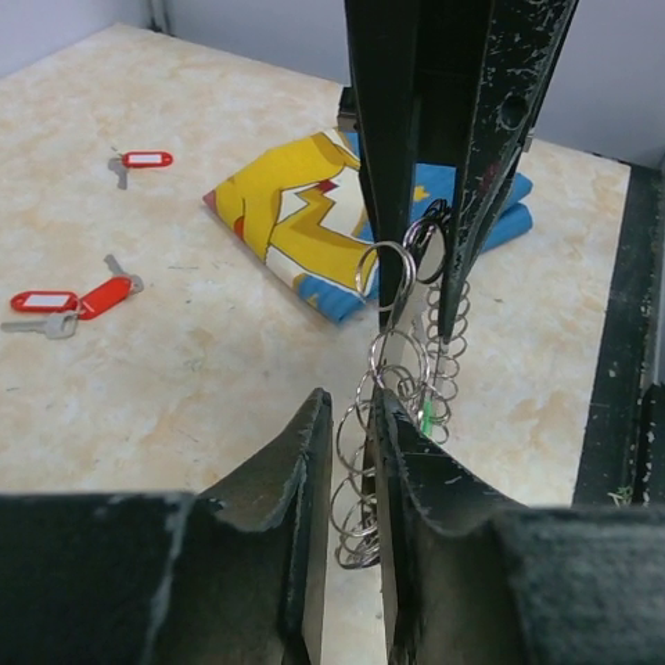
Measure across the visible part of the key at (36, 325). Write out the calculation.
Real size ≈ 5.3 cm
Edges: (2, 325), (76, 325)
Apparent size = 76 - 2 = 74 px
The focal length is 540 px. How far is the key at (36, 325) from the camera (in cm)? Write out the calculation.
Distance = focal length × real size / apparent size = 540 × 5.3 / 74 = 38.7 cm
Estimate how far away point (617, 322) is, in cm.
46.2
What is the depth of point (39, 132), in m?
0.555
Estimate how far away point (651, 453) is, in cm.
36.0
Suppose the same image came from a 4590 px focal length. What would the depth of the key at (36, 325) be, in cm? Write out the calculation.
Distance = focal length × real size / apparent size = 4590 × 5.3 / 74 = 328.7 cm
